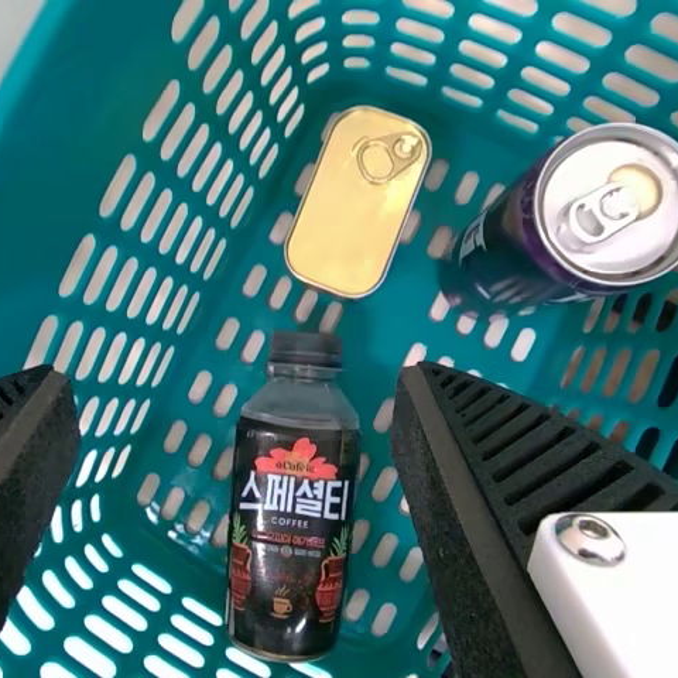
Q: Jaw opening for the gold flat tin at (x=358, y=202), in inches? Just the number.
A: 2.2
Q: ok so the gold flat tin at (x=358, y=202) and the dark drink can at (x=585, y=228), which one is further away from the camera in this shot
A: gold flat tin
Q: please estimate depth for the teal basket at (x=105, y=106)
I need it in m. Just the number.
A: 0.179
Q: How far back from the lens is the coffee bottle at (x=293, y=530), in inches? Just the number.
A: 10.5
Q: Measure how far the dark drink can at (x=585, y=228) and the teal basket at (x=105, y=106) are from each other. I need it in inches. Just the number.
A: 6.5
